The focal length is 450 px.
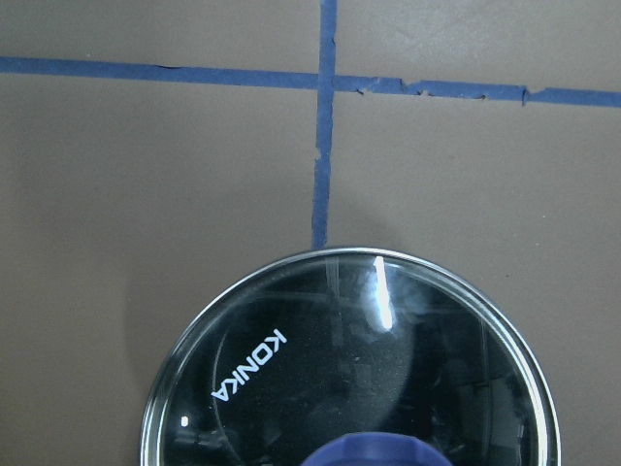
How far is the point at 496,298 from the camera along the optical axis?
28.7 centimetres

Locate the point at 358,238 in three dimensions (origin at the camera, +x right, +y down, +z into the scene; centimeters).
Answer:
(3.0, 0.2, 28.4)

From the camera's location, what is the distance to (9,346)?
0.903 ft

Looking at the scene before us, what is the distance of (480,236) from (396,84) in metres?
0.11

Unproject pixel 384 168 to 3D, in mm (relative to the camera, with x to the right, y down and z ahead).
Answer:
(47, -42, 285)

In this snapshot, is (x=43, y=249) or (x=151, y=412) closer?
(x=151, y=412)

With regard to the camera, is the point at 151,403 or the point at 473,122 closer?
the point at 151,403

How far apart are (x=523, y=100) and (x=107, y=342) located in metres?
0.30

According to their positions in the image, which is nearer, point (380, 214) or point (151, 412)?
point (151, 412)

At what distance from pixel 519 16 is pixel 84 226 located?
0.998 ft

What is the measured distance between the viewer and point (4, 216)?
0.903 feet

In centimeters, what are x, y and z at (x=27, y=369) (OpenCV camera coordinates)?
(-17.4, 8.2, 27.6)

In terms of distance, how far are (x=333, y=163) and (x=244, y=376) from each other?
0.14 meters

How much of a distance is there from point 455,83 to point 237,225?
0.17 meters

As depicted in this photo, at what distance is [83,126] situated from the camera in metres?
0.28

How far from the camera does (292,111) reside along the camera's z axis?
283mm

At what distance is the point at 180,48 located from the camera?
0.919ft

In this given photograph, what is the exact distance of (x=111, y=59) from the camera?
0.914ft

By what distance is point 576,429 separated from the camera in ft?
0.95

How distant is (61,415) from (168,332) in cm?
8.2

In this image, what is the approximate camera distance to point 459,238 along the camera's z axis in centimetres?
28.6
